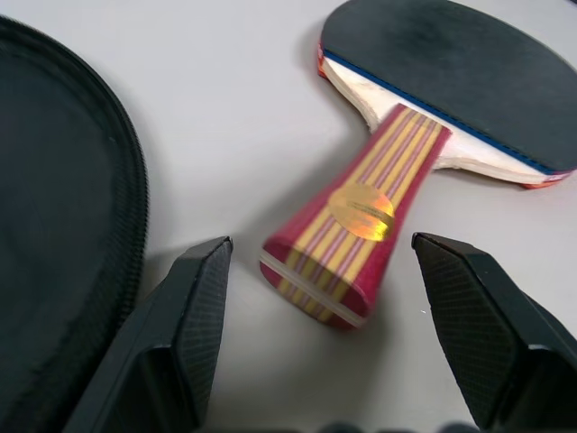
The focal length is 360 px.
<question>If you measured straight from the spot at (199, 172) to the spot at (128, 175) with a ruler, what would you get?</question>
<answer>I'd say 2.4cm.</answer>
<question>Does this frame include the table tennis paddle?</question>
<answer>yes</answer>
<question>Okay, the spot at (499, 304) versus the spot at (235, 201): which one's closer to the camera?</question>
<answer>The spot at (499, 304), I think.</answer>
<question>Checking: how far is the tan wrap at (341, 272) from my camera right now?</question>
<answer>I can't spot any tan wrap.</answer>
